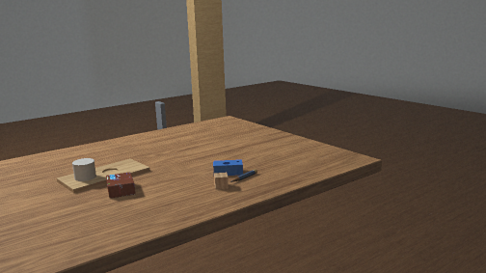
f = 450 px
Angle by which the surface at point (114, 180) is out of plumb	89 degrees
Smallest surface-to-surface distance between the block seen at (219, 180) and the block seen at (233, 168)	5 cm
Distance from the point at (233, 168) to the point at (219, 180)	9 cm
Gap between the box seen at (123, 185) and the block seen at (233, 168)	18 cm
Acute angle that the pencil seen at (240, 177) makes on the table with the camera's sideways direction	48 degrees
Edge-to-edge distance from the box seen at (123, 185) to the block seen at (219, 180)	17 cm
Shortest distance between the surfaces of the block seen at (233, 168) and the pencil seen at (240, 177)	1 cm
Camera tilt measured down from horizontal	16 degrees
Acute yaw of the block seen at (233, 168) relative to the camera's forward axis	87 degrees
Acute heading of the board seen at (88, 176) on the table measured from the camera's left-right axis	43 degrees
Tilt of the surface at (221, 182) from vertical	1 degree
